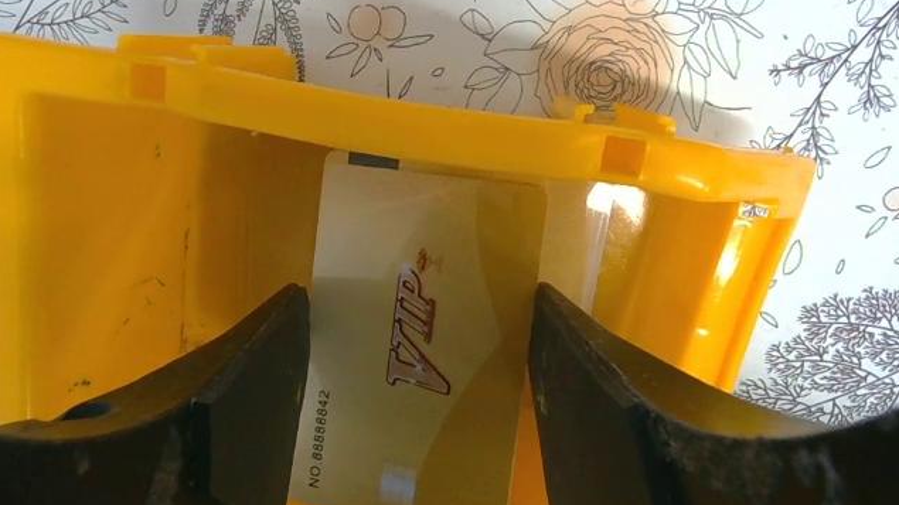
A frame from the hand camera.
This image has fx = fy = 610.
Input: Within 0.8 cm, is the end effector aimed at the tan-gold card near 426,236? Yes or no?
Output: No.
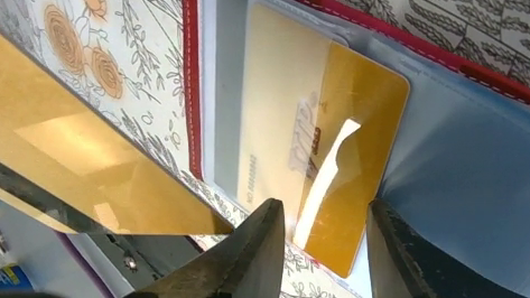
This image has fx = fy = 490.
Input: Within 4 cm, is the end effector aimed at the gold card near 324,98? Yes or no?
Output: Yes.
